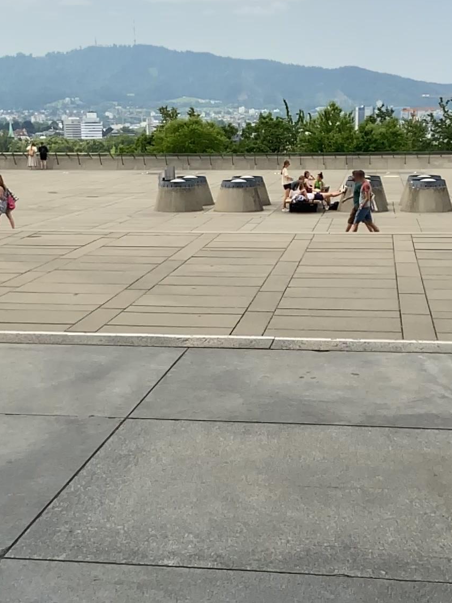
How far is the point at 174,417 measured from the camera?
13.4 feet

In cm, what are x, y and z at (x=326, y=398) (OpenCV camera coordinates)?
(52, 50, 435)

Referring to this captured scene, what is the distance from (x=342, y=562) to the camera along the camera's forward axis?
2661mm

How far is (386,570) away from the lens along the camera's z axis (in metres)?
2.60

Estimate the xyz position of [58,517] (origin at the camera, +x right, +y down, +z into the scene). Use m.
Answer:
(-0.59, 0.76, 3.01)

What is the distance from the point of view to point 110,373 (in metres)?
4.83

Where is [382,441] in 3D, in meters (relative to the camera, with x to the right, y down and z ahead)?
(0.69, 0.62, 3.70)

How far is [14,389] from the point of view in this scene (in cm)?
449

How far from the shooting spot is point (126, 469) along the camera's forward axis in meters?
3.45

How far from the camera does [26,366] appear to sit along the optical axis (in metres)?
4.93

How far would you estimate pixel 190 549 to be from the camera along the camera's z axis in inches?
109

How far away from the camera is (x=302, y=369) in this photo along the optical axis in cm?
488
